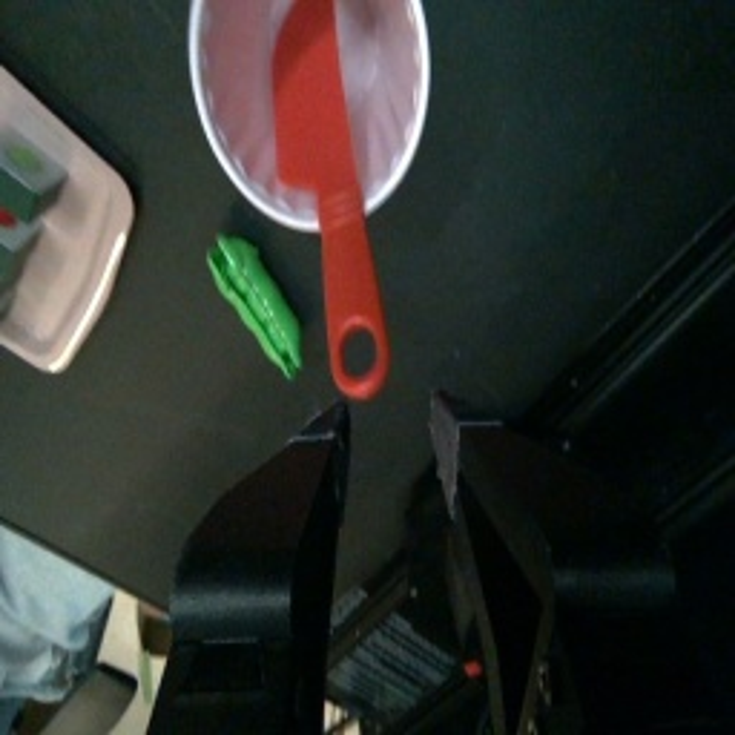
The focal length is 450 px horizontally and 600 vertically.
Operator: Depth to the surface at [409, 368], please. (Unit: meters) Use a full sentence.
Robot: Along the camera's viewing axis, the surface at [409, 368] is 0.370 meters out.
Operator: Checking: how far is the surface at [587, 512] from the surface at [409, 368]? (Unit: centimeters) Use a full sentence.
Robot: The estimated distance from the surface at [409, 368] to the surface at [587, 512] is 29.1 centimeters.
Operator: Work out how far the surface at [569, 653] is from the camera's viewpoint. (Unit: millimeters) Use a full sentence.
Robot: The camera is separated from the surface at [569, 653] by 70 millimeters.
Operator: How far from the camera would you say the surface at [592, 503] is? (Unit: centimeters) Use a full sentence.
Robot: The camera sees the surface at [592, 503] at a depth of 8.1 centimeters.
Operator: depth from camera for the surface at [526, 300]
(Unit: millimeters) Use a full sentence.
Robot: In this image, the depth of the surface at [526, 300] is roughly 347 millimeters.
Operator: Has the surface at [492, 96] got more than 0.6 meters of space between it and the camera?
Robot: no
